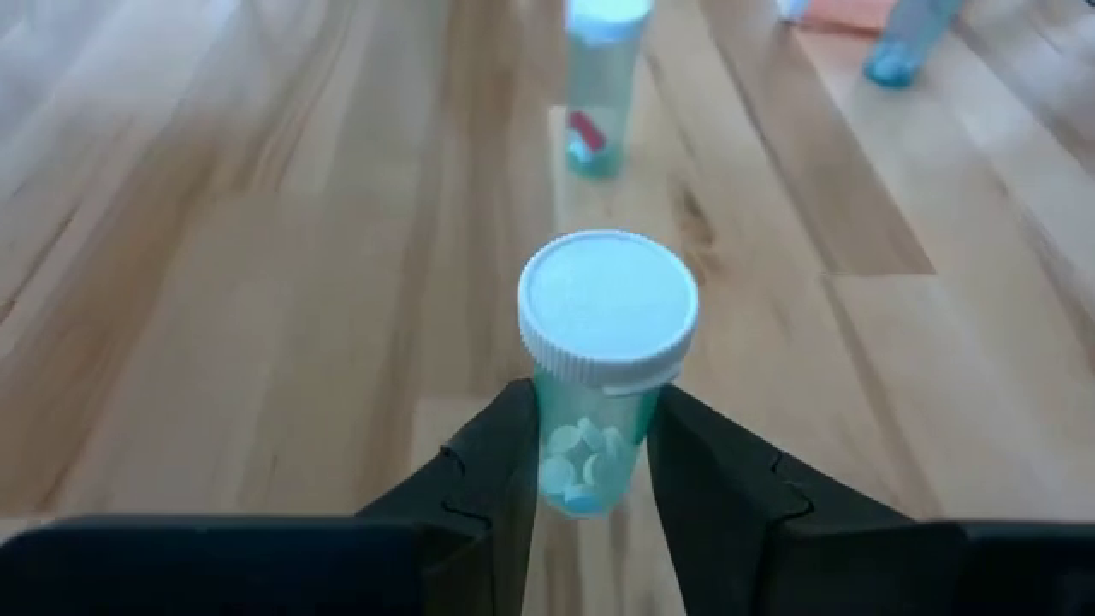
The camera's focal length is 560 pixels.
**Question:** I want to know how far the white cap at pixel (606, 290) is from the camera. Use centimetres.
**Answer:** 8.1 cm

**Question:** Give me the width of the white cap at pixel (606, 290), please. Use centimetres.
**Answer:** 2.5 cm

